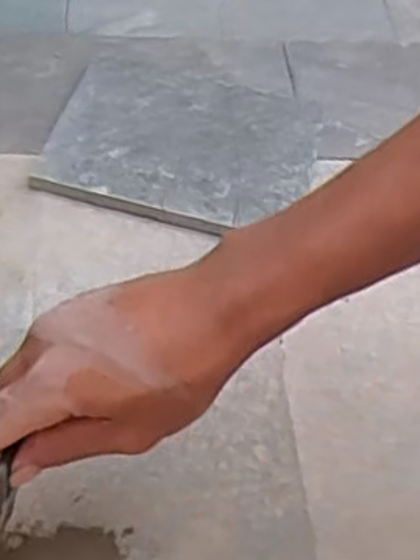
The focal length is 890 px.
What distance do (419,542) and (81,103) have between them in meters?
0.38

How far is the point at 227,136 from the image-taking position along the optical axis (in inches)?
26.16

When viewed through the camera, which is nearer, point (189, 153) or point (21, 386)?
point (21, 386)

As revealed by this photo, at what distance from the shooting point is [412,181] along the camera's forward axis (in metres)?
0.37

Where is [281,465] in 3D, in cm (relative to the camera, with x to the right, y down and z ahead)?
(3.9, 10.2, 52.4)

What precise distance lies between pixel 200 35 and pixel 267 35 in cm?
6.0

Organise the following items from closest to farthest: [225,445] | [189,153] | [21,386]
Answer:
1. [21,386]
2. [225,445]
3. [189,153]

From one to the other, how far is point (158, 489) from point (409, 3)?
0.54 m

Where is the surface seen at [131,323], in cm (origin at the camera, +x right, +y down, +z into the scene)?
(-3.3, 1.8, 37.5)

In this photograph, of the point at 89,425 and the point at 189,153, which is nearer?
the point at 89,425

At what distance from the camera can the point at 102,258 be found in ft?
1.96

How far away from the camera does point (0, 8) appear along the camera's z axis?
2.517 ft

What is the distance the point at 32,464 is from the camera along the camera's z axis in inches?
15.70

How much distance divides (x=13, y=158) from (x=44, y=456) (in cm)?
30.6

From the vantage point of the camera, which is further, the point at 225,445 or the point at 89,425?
the point at 225,445

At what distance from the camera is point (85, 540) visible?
1.585 ft

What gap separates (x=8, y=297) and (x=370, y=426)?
23.5cm

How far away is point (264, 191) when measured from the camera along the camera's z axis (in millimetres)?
637

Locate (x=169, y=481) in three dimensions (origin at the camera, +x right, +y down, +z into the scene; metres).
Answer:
(-0.023, 0.108, 0.508)

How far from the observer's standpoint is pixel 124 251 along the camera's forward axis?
0.60m

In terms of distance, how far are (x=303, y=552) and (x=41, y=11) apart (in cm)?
50.4

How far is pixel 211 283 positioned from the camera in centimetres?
38.1

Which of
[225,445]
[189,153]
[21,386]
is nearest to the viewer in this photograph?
[21,386]
